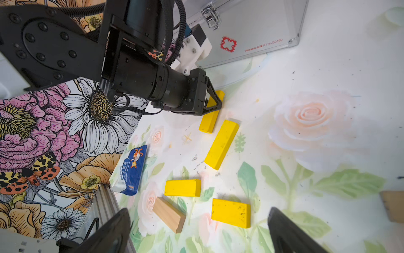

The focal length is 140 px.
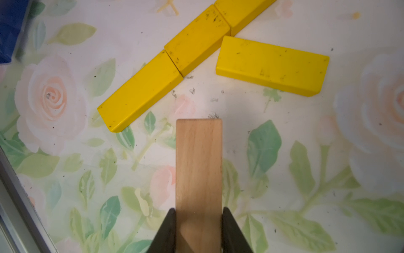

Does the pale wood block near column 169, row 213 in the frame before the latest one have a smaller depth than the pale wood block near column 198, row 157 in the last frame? no
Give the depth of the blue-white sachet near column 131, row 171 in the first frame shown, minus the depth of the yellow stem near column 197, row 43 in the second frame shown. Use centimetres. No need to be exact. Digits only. 29
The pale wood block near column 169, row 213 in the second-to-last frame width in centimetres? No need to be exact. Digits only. 4
